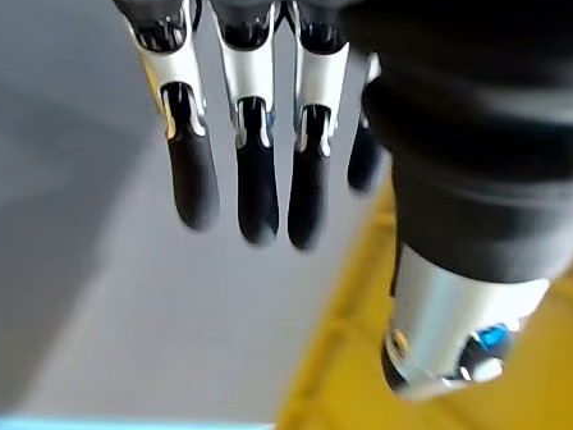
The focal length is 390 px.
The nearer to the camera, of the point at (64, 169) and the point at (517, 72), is the point at (517, 72).
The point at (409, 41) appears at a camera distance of 57 millimeters.
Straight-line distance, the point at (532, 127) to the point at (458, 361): 61 millimeters.
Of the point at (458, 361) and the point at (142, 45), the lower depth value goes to the point at (458, 361).
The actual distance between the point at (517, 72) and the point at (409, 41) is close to 15 millimeters.
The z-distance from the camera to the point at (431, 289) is 86 millimeters.
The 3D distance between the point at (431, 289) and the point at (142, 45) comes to 109 millimeters.
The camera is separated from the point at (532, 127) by 57 millimeters.
